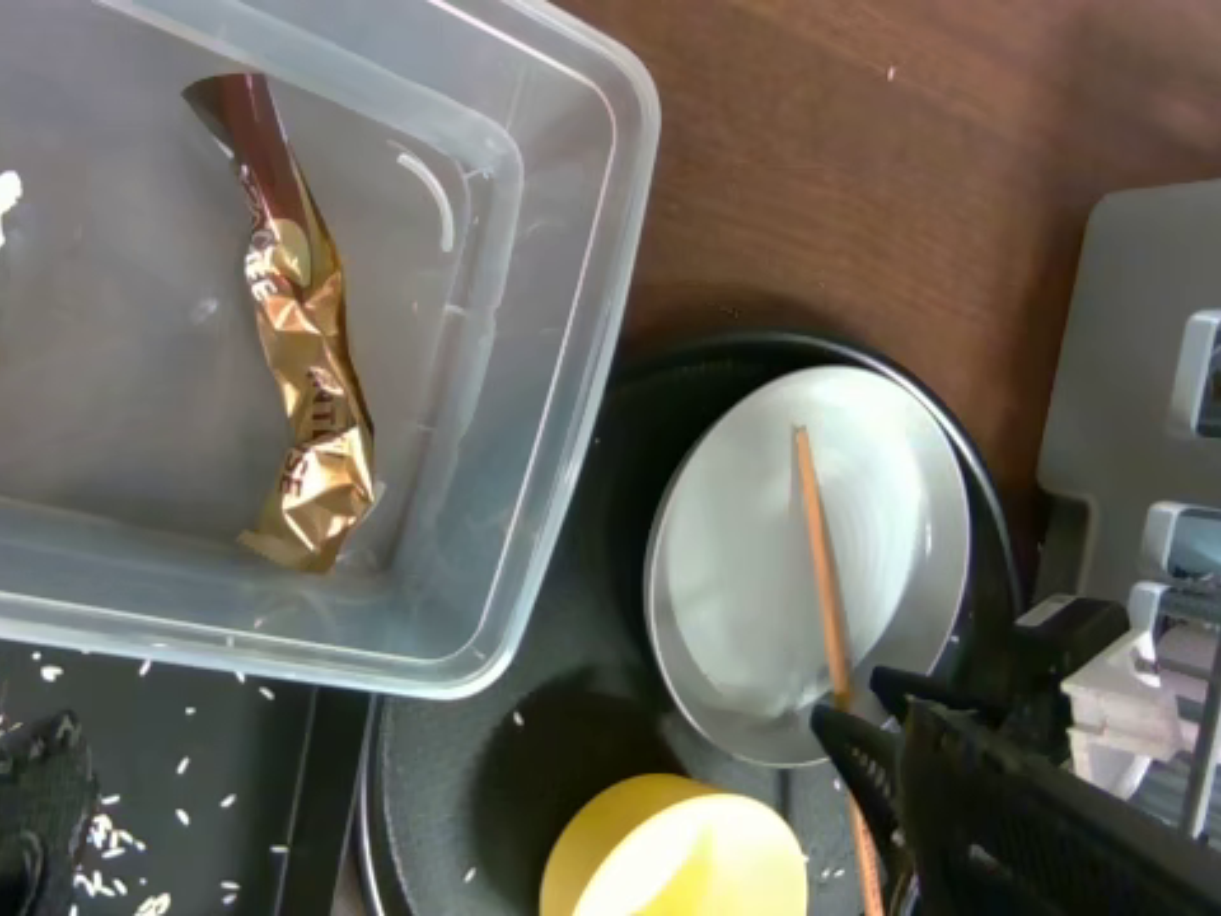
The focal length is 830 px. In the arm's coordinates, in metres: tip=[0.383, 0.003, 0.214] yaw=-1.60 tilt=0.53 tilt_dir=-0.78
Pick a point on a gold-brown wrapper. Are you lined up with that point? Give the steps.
Gold-brown wrapper: pixel (321, 499)
Where the gripper would land: (280, 515)
Error right in the image: about 0.013 m
Error up in the image: about 0.005 m
Image right, in the arm's axes = (cos(yaw), sin(yaw)) = (cos(-1.60), sin(-1.60)) = (-0.029, -1.000)
Image up, in the arm's axes = (-sin(yaw), cos(yaw)) = (1.000, -0.029)
Move = error right * image right + error up * image up = 0.013 * (-0.029, -1.000) + 0.005 * (1.000, -0.029) = (0.005, -0.013) m
Goal = tip + move = (0.383, 0.003) + (0.005, -0.013) = (0.388, -0.010) m
Length of the move = sqrt(0.005^2 + (-0.013)^2) = 0.014 m
Lined up (within 0.02 m)? 0.014 < 0.02, so yes
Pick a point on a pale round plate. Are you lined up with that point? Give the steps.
Pale round plate: pixel (733, 609)
Where the gripper would land: (280, 515)
Error right in the image: about 0.208 m
Error up in the image: about -0.056 m
Image right, in the arm's axes = (cos(yaw), sin(yaw)) = (cos(-1.60), sin(-1.60)) = (-0.029, -1.000)
Image up, in the arm's axes = (-sin(yaw), cos(yaw)) = (1.000, -0.029)
Move = error right * image right + error up * image up = 0.208 * (-0.029, -1.000) + (-0.056) * (1.000, -0.029) = (-0.062, -0.206) m
Goal = tip + move = (0.383, 0.003) + (-0.062, -0.206) = (0.321, -0.203) m
Length of the move = sqrt((-0.062)^2 + (-0.206)^2) = 0.215 m
Lined up (within 0.02 m)? 0.215 >= 0.02, so no
